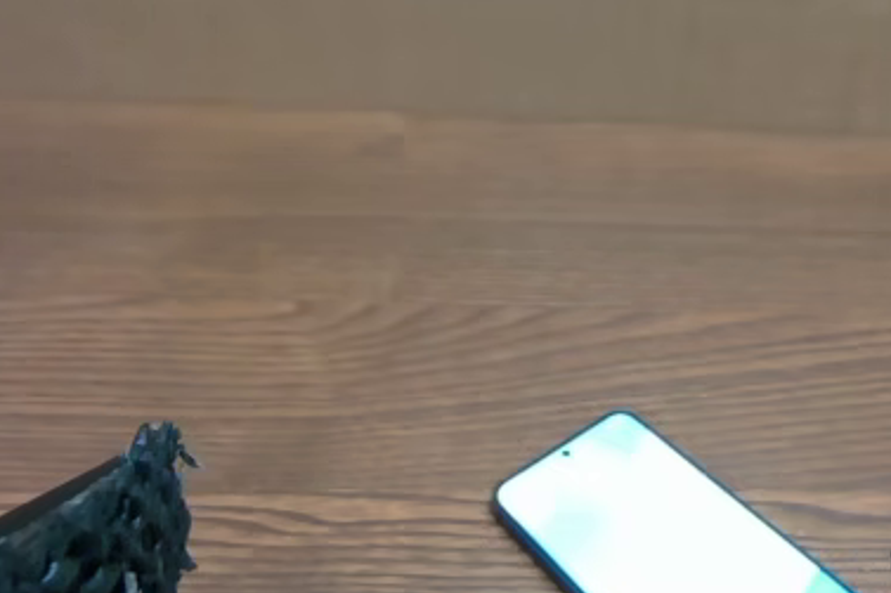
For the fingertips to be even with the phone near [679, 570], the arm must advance 11.8 centimeters.
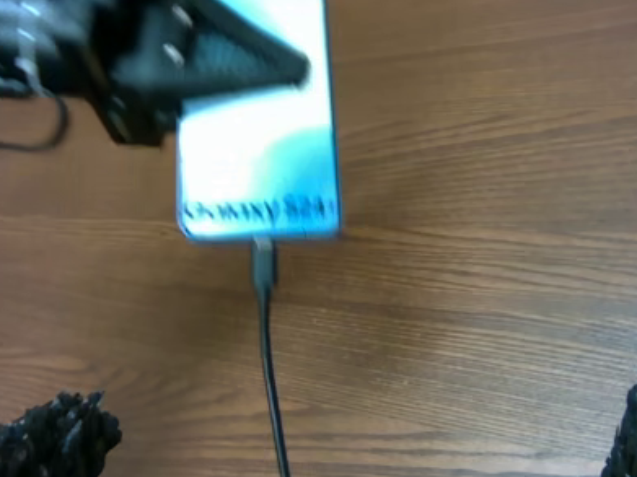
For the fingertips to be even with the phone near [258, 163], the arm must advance 17.7 centimeters.
